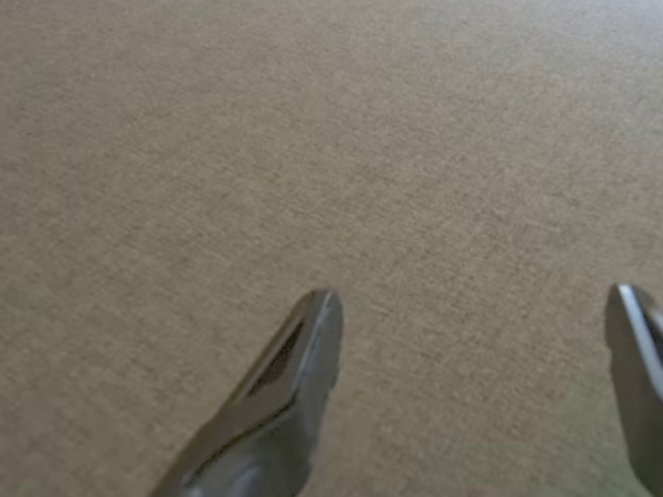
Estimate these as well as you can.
(1) Camera-to-point at column 23, row 90 range? Answer in a sentence.
Solution: The distance from the camera to the point at column 23, row 90 is 206mm.
(2) Distance, the point at column 208, row 68 to the point at column 479, row 260? Answer in a sentence.
Solution: The point at column 479, row 260 lies at a distance from the point at column 208, row 68 of about 113mm.
(3) Please give distance of the point at column 318, row 121 from the point at column 182, row 180. Answer in a sentence.
Solution: The distance separating the point at column 318, row 121 and the point at column 182, row 180 is roughly 39mm.
